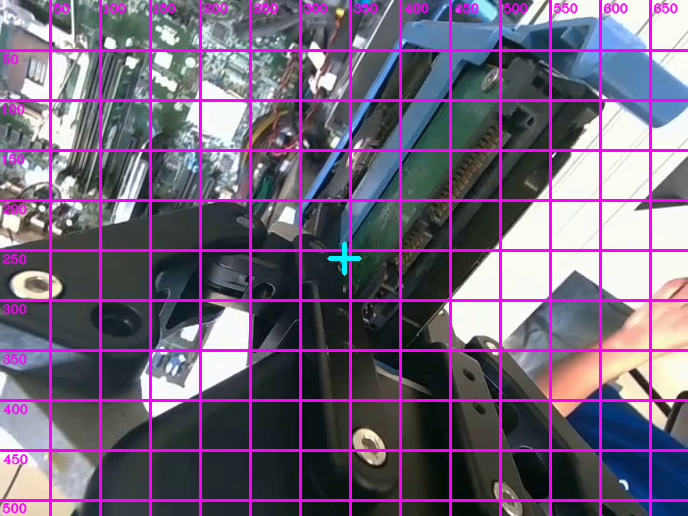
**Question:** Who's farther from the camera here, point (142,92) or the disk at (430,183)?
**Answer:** point (142,92)

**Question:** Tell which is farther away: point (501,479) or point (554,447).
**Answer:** point (554,447)

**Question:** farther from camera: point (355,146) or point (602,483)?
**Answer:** point (355,146)

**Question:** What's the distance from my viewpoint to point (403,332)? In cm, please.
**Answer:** 11.4

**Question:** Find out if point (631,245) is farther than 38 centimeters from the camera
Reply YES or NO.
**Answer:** YES.

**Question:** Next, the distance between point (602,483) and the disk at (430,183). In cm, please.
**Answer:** 7.6

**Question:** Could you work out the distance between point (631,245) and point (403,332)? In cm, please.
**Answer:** 62.6

